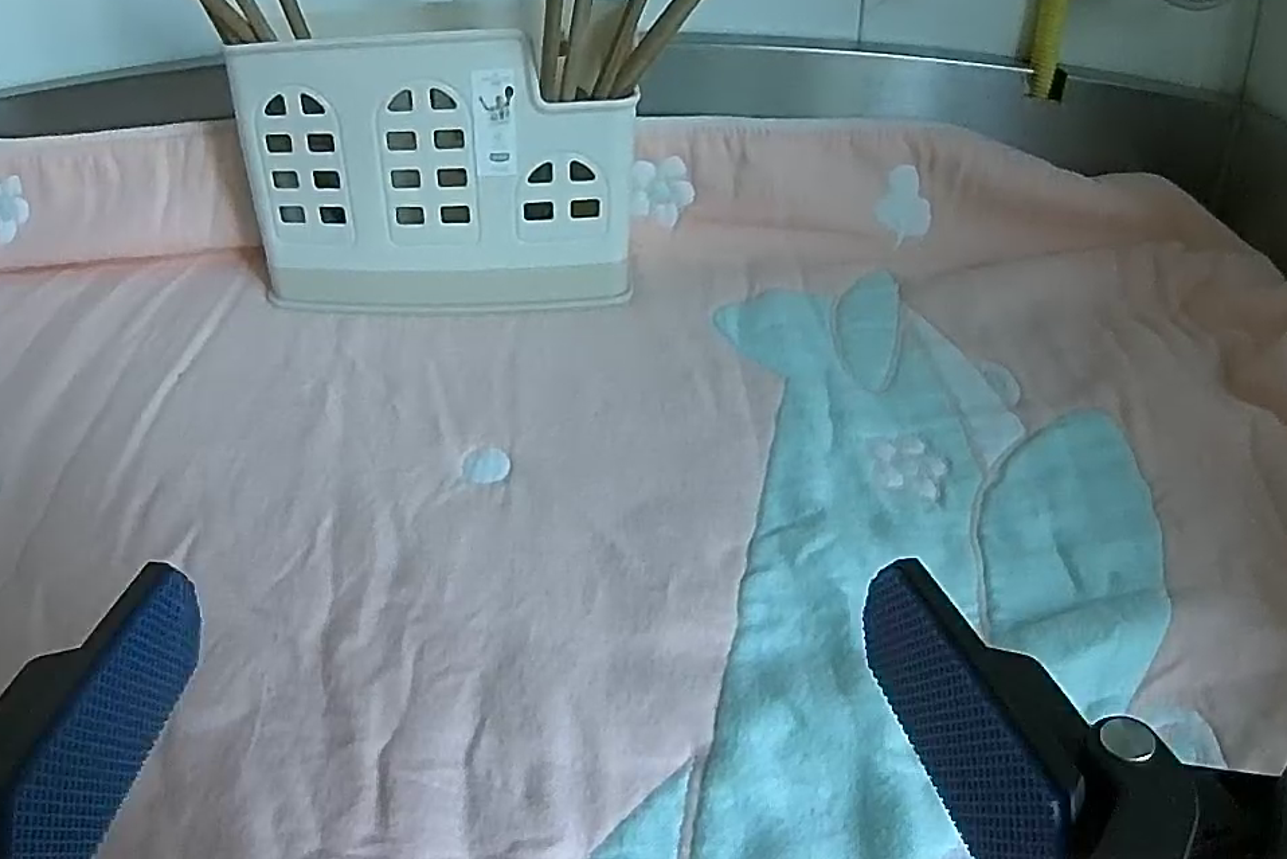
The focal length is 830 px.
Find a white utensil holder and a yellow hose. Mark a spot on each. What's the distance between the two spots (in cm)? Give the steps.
White utensil holder: pixel (411, 172), depth ≈ 38.2 cm
Yellow hose: pixel (1039, 39), depth ≈ 41.2 cm
Gap in the image plane ≈ 38.2 cm
Depth gap = 41.2 - 38.2 = 3.0 cm
Straight-line distance = √(gap in the image plane² + depth gap²) = √(38.2² + 3.0²) = 38.3 cm
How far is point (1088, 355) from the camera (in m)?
0.356
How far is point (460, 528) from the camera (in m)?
0.297
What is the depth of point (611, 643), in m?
0.252
